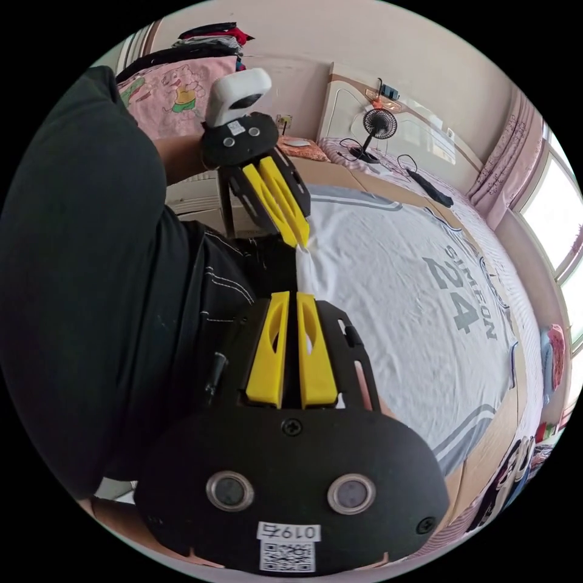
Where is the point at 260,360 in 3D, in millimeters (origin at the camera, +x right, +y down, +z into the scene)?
(-14, 29, 72)

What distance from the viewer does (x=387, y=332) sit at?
0.230 metres

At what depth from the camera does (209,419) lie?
0.044m

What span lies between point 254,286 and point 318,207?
239 millimetres

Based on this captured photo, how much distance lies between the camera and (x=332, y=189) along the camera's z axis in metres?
0.418

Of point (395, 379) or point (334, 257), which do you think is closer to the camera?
point (395, 379)

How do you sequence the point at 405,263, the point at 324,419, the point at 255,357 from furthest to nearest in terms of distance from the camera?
the point at 405,263 > the point at 255,357 > the point at 324,419

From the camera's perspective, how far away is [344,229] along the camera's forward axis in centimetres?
33.1

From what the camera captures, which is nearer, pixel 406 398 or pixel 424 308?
pixel 406 398

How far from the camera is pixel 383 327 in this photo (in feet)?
0.766

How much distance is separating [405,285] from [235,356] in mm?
318

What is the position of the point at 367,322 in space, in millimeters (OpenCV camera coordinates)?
(108, 38, 235)

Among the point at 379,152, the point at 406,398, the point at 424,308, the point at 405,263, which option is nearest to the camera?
the point at 406,398

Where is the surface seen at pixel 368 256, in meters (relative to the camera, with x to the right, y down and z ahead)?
(0.143, -0.074, 0.302)

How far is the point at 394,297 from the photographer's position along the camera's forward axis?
264 millimetres

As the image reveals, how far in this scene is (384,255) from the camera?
1.020 ft

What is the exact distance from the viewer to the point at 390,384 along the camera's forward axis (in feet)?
0.626

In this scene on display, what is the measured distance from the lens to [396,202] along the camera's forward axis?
18.31 inches

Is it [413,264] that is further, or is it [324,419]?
[413,264]

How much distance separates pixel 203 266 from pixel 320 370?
166mm

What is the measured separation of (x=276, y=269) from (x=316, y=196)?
24.1cm

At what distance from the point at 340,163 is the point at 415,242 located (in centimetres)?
62.5

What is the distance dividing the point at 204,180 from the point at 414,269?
104.2 centimetres
